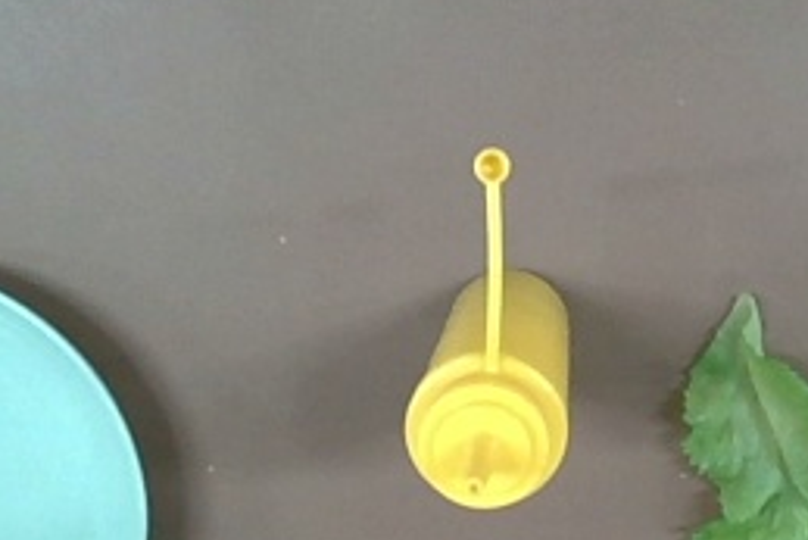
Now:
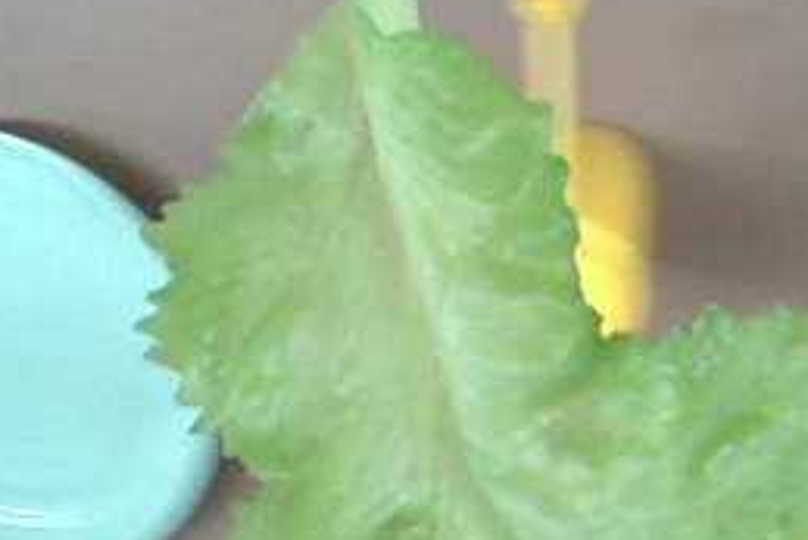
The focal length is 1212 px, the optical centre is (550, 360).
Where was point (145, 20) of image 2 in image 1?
[92, 166]
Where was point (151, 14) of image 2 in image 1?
[98, 160]
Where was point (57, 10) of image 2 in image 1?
[6, 155]
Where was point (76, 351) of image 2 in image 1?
[5, 483]
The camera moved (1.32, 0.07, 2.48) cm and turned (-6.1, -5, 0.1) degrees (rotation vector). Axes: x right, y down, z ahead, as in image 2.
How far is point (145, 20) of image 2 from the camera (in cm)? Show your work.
Match in image 1: (92, 166)
Lens distortion: small
With the camera's turn undone = (92, 166) rotated by (6.1, 5, -0.1) degrees = (200, 39)
Parallax in x = 200 - 145 = 55 px
Pixels from centre = 200 - 550 = -350 px
Depth = (focal length × move right - pixels from centre × move ahead) / parallax = (1212 × 1.32 - (-350) × 2.48) / 55 = (1599.84 - (-868)) / 55 = 2467.84 / 55 = 44.9 cm
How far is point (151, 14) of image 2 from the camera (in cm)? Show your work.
Match in image 1: (98, 160)
Lens distortion: small
With the camera's turn undone = (98, 160) rotated by (6.1, 5, -0.1) degrees = (206, 33)
Parallax in x = 206 - 151 = 55 px
Pixels from centre = 206 - 550 = -344 px
Depth = (focal length × move right - pixels from centre × move ahead) / parallax = (1212 × 1.32 - (-344) × 2.48) / 55 = (1599.84 - (-853.12)) / 55 = 2452.96 / 55 = 44.6 cm
